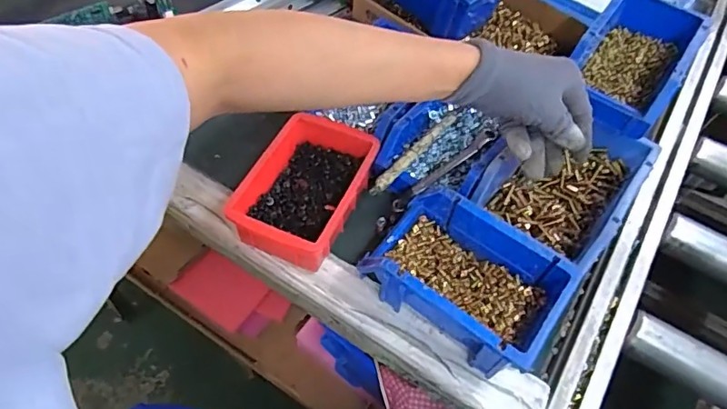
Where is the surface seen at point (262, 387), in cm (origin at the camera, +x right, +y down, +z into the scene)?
(-23.3, 42.0, 117.3)

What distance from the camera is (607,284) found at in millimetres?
530

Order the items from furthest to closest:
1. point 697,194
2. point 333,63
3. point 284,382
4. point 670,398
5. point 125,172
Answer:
point 670,398
point 697,194
point 284,382
point 333,63
point 125,172

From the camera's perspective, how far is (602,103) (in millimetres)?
500

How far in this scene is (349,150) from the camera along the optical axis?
0.535 meters

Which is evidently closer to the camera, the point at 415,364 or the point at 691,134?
the point at 415,364

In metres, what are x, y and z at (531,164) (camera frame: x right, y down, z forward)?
(0.150, -0.036, 0.457)

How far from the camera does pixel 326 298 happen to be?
1.539ft

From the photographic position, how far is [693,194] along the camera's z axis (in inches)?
38.84

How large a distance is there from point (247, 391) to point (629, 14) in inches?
40.92

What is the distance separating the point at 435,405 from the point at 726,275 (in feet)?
1.204

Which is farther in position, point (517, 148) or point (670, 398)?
point (670, 398)

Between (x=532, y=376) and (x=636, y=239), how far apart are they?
0.750 feet

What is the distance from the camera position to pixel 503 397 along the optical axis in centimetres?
43.2

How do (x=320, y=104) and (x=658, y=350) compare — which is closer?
(x=320, y=104)

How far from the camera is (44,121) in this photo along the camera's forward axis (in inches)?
7.94

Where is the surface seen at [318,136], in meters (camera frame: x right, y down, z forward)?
(-0.047, -0.071, 0.537)

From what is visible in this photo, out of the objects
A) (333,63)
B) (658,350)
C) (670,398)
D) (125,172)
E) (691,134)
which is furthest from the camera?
(670,398)

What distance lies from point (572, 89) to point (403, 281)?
214mm

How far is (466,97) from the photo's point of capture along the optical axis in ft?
1.328

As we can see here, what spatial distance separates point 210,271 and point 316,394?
0.270 meters

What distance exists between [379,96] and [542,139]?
164 mm

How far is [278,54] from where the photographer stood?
1.103 feet
